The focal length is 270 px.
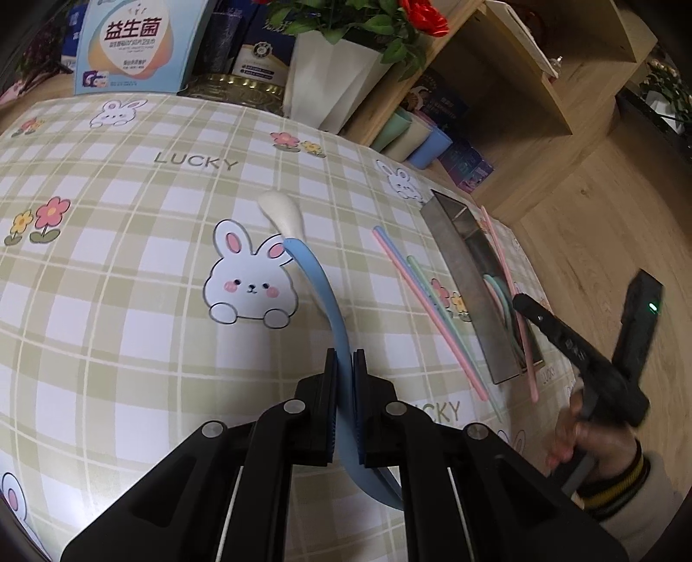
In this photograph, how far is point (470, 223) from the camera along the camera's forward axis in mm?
394

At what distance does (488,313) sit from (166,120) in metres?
0.467

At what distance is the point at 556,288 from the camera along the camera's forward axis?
1.767ft

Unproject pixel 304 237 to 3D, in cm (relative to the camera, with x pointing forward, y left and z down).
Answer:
(23.1, 3.5, -4.4)

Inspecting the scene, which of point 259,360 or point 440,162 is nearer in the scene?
point 259,360

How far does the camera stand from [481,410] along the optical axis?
0.768ft

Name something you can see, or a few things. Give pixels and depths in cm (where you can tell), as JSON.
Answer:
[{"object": "white flower pot", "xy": [329, 78], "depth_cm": 31.6}, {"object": "white spoon", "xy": [281, 212], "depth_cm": 22.4}, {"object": "metal tray", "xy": [459, 260], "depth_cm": 32.0}, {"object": "blue spoon", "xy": [318, 281], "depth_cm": 13.0}, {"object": "pink chopstick", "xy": [433, 313], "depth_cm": 26.7}, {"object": "blue box", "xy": [130, 43]}]

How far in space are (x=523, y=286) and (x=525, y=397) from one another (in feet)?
0.936

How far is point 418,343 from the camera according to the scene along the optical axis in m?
0.239

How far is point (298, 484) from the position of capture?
0.129m

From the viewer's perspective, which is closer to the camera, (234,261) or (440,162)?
(234,261)

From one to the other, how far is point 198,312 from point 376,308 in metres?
0.148

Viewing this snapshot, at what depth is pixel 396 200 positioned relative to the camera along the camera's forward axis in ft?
1.207

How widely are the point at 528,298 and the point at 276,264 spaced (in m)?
0.241

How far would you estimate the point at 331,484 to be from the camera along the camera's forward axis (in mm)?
137

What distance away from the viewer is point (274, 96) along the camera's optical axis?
45.2 centimetres

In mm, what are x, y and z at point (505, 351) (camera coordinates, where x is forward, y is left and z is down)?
(252, -181, 72)

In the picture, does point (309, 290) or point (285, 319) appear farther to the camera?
point (309, 290)
